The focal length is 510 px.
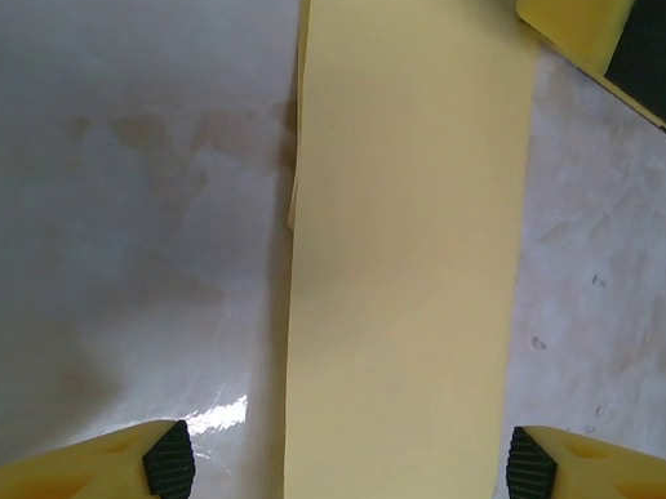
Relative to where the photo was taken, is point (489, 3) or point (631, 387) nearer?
point (489, 3)

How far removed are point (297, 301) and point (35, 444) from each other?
63 mm

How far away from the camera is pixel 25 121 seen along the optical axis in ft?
0.296

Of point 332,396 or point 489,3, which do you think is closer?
point 332,396

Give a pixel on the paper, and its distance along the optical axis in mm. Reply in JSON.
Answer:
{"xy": [400, 272], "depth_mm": 152}

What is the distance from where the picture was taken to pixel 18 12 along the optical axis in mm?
88

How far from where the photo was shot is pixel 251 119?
0.116m

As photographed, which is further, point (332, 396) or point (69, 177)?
point (332, 396)

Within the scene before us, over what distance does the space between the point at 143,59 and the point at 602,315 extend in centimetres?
22.8

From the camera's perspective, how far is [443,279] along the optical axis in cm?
16.4

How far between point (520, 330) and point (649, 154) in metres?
0.129

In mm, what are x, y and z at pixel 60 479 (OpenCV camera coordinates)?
(-39, 33, 71)

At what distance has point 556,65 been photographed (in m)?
0.189

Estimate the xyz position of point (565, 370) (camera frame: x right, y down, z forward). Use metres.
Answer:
(0.105, 0.055, 0.224)

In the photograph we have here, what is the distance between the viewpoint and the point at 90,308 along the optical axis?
0.100 metres

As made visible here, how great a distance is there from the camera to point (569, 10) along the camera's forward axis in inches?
5.15

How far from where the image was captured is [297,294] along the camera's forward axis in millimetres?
130

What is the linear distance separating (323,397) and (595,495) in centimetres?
8.5
